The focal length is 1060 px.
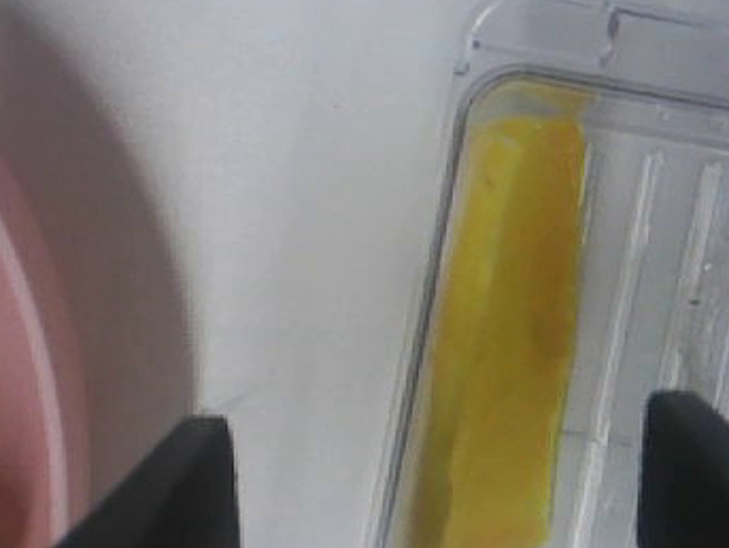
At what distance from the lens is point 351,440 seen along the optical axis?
0.202 meters

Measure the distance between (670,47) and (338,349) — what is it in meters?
0.084

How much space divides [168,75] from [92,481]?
0.078 metres

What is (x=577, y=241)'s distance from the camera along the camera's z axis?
0.189m

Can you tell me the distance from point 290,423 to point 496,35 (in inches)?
3.52

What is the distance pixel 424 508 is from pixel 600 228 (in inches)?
2.78

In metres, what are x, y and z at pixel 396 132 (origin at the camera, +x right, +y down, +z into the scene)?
(0.006, -0.026, 0.190)

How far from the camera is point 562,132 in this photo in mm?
183

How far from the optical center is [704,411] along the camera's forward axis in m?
0.114

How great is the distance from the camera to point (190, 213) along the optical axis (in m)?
0.196

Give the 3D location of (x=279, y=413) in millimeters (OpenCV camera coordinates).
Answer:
(-16, 26, 202)

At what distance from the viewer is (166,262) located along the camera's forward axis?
0.649ft

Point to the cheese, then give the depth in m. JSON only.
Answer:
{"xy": [502, 351], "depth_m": 0.175}

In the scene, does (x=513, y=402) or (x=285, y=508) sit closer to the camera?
(x=513, y=402)

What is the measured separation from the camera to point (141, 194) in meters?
0.196

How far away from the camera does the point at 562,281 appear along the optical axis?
18.8 centimetres
